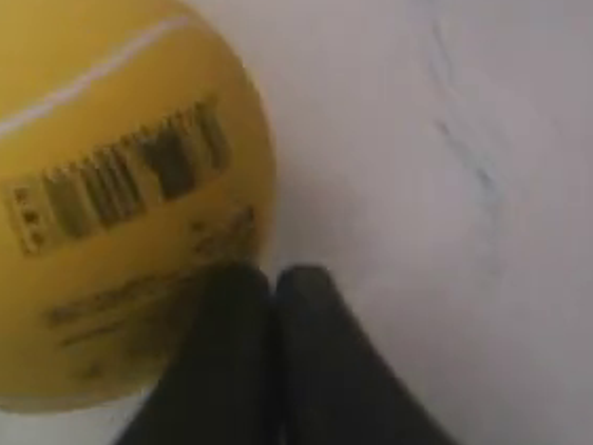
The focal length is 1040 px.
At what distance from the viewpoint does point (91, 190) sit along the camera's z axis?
11.6 centimetres

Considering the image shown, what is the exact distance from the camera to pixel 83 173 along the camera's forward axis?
0.116 m

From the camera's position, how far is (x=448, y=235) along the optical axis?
182mm

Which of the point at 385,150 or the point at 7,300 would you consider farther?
the point at 385,150

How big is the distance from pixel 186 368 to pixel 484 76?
3.64 inches

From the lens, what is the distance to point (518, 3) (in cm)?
17.5

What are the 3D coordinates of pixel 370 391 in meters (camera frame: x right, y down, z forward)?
(0.007, 0.016, 0.100)

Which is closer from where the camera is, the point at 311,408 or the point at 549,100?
the point at 311,408

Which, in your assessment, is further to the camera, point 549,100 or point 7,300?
point 549,100

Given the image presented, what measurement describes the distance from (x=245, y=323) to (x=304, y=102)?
2.58 inches

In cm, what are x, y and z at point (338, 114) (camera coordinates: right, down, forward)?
(0.7, -1.8, 17.5)

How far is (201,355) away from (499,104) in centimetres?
9.0

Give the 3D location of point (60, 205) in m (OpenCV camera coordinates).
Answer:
(-0.026, -0.002, 0.115)

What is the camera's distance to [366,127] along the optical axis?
176 mm

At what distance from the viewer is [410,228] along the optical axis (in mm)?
181

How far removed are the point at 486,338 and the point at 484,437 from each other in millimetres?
18

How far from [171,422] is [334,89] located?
91 mm

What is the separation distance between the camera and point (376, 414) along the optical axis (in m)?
0.096

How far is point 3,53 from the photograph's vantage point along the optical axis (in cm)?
11.5

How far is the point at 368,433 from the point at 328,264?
8.8 cm

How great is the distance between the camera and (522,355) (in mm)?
189
